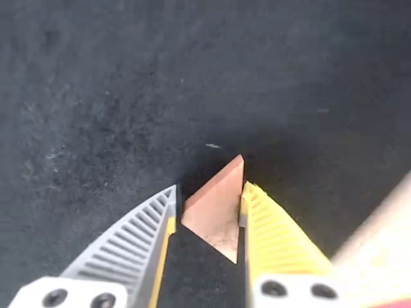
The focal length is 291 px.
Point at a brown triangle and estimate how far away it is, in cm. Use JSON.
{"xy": [215, 212], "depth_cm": 11.7}
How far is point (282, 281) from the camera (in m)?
0.074
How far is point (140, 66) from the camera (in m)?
0.103
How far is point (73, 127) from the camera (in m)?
0.113
